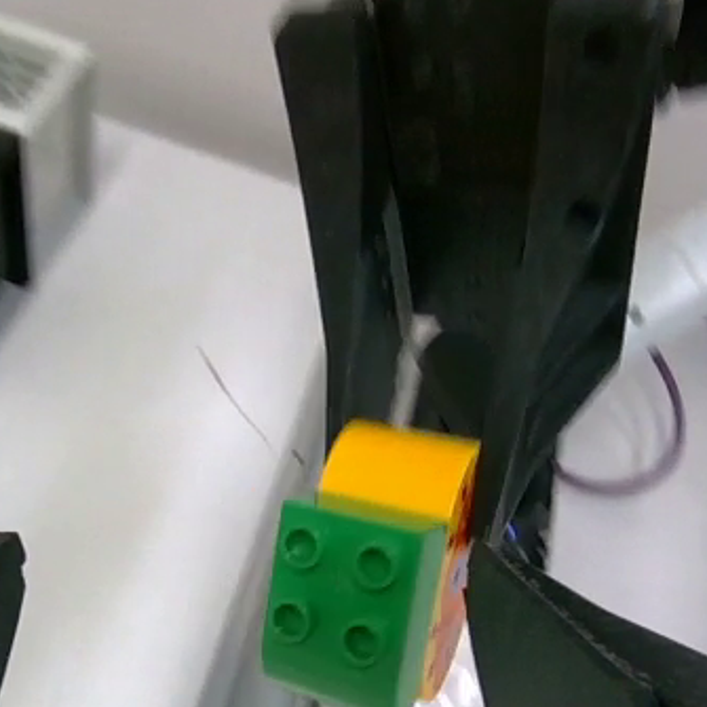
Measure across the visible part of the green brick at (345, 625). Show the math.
True size ≈ 4.2 cm
Opposite edges: (331, 703), (367, 514)
Size in pixels = √((367 - 331)² + (703 - 514)²) = 192 px
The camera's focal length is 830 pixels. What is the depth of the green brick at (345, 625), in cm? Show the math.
Distance = focal length · true size / size in pixels = 830 · 4.2 / 192 = 18.2 cm
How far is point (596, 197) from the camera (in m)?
0.176
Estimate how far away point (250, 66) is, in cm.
70.1
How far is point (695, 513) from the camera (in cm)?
61.0
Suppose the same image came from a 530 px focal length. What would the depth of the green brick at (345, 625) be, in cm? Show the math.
Distance = focal length · true size / size in pixels = 530 · 4.2 / 192 = 11.6 cm
